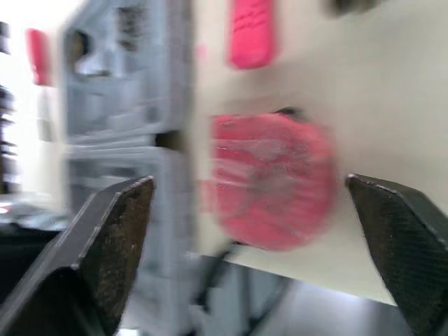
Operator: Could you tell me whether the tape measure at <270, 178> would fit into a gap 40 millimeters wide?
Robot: no
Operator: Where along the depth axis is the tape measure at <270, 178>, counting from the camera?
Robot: 10 centimeters
